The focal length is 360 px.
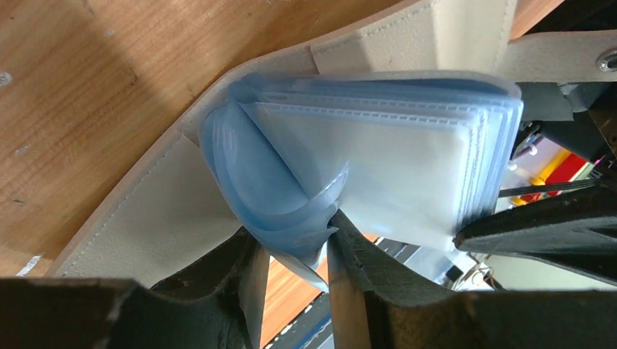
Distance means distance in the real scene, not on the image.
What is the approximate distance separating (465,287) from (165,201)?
78.2 cm

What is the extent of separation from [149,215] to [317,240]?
0.055m

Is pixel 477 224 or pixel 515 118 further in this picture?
pixel 477 224

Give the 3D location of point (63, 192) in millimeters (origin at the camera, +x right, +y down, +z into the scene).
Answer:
(-61, 4, 88)

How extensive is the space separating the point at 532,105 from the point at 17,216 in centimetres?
19.3

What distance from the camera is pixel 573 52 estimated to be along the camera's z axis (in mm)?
126

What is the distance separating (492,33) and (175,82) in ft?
0.357

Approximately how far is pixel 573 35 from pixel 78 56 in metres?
0.148

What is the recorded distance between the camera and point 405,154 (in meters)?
0.100

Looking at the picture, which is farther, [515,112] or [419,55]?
[419,55]

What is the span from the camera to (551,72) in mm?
133

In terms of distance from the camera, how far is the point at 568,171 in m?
0.737

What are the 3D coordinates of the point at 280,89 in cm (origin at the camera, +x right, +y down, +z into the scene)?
(-0.8, -2.4, 10.1)

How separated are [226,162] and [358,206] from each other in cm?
5.1

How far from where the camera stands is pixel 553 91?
0.155 metres

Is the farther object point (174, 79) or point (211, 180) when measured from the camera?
point (211, 180)

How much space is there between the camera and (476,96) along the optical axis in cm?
8.7

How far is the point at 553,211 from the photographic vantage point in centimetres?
11.0

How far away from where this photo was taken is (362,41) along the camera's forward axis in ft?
0.350

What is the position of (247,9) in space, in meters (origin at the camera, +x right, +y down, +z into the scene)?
(-0.015, -0.041, 0.089)

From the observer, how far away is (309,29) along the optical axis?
107 mm
